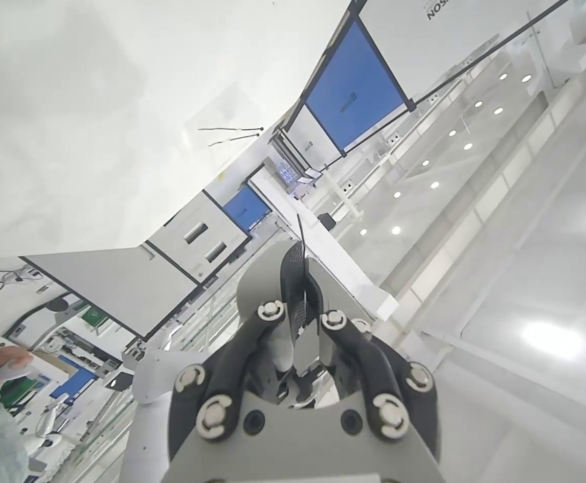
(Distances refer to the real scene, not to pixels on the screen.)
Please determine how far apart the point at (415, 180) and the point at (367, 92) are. 3194 millimeters
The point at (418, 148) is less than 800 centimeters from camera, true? yes
